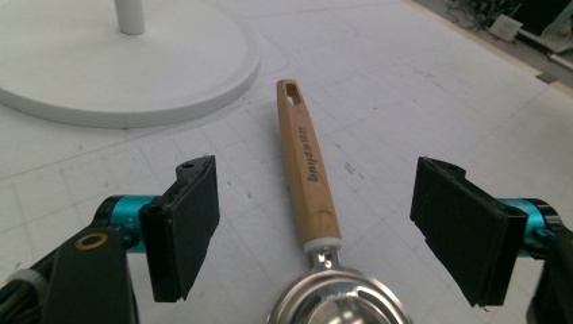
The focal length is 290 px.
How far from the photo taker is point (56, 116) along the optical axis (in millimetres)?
171

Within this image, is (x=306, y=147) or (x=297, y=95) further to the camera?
(x=297, y=95)

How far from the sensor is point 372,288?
0.469ft

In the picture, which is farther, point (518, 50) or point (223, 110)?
point (518, 50)

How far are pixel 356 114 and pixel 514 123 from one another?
0.601 feet

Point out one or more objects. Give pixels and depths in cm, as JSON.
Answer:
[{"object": "spoon", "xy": [318, 223], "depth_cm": 14.9}]

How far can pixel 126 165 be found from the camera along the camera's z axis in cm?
16.5

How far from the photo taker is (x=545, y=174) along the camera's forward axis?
0.251 meters

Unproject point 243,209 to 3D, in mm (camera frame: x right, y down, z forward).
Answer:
(-24, 27, 163)

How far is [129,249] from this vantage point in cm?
7.5

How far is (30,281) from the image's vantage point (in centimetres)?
5.9

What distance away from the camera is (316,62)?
0.950ft

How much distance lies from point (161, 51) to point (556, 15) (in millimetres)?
3574

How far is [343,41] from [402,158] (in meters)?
0.179

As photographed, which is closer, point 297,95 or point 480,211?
point 480,211

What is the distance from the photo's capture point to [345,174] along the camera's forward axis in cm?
19.8

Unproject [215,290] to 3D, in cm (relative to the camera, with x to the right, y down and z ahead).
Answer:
(-3.2, 5.9, 13.2)

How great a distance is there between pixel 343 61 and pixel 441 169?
0.239 m
